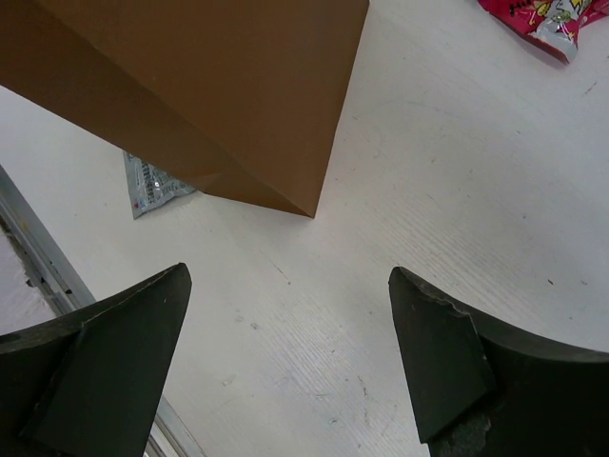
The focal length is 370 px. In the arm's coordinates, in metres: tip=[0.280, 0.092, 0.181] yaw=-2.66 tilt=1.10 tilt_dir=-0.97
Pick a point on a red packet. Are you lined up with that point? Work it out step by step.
Red packet: pixel (550, 24)
Spot straight below the gripper: (343, 292)
Offset right in the image ≈ 0.165 m
Offset up in the image ≈ 0.201 m
Image right, in the arm's axes = (cos(yaw), sin(yaw)) = (cos(-2.66), sin(-2.66)) = (-0.886, -0.463)
Image up, in the arm's axes = (-sin(yaw), cos(yaw)) = (0.463, -0.886)
Move = offset right × image right + offset up × image up = 0.165 × (-0.886, -0.463) + 0.201 × (0.463, -0.886) = (-0.053, -0.254) m
New position = tip + move = (0.280, 0.092) + (-0.053, -0.254) = (0.227, -0.162) m
Distance to move = √((-0.053)² + (-0.254)²) = 0.259 m
Lined up (within 0.02 m)? 0.259 ≥ 0.02, so no
